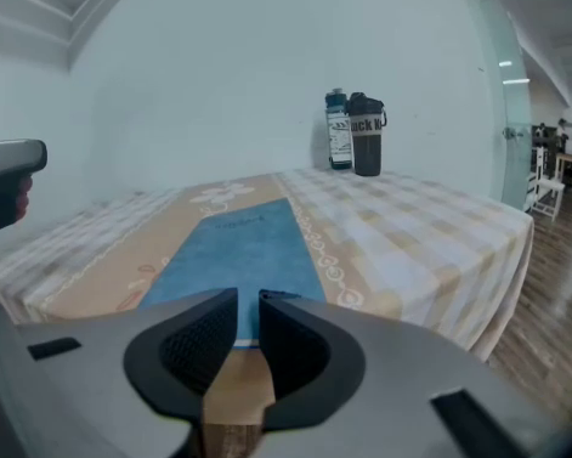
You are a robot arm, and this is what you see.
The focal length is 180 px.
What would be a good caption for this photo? A gripper reaches toward a flat blue item on a covered table.
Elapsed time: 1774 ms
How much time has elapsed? 1774 ms
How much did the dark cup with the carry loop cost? The photo can't show that.
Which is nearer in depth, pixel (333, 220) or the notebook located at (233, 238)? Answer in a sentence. It looks like the notebook located at (233, 238) is nearer.
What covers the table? The table is covered by a beige and white checked tablecloth with a floral pattern.
